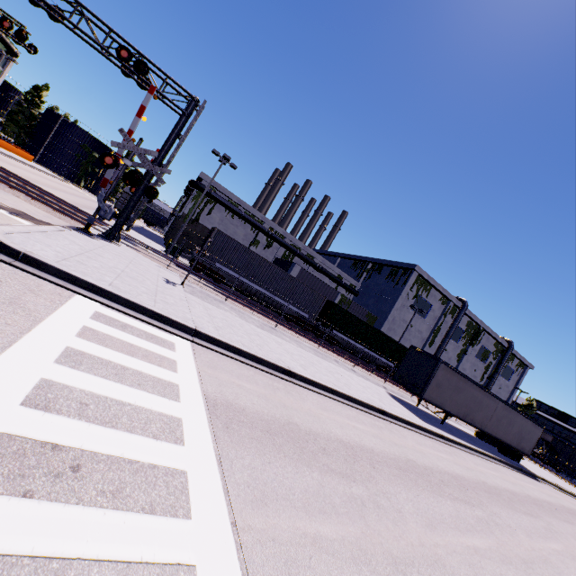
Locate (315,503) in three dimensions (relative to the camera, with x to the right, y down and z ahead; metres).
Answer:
(0.40, 3.16, 4.22)

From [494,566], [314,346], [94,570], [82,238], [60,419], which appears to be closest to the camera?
[94,570]

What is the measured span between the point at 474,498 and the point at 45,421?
11.3 metres

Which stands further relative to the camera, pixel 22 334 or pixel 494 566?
pixel 494 566

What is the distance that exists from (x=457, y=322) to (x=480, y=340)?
10.7 meters

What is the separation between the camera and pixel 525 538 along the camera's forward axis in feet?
25.9

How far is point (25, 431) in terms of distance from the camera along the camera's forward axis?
9.16 feet

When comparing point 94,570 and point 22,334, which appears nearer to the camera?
point 94,570

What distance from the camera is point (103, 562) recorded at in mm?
2146

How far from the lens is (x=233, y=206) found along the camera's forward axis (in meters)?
38.9

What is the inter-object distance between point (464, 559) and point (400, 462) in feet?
10.2

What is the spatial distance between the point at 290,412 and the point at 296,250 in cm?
3770

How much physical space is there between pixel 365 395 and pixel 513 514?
6118 mm

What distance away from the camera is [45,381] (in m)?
3.56

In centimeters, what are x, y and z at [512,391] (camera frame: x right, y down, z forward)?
(4620, 2120, 5925)

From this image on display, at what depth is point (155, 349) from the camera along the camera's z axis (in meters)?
6.20

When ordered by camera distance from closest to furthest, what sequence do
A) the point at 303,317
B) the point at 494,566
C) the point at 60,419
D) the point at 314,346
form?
the point at 60,419 < the point at 494,566 < the point at 314,346 < the point at 303,317

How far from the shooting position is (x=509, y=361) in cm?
5712

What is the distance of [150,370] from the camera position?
5.25 metres

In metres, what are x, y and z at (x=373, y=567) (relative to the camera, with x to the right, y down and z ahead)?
(1.09, 3.54, 3.65)

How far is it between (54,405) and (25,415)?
0.33 meters

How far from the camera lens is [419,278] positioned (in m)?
43.2

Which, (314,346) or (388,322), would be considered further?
(388,322)
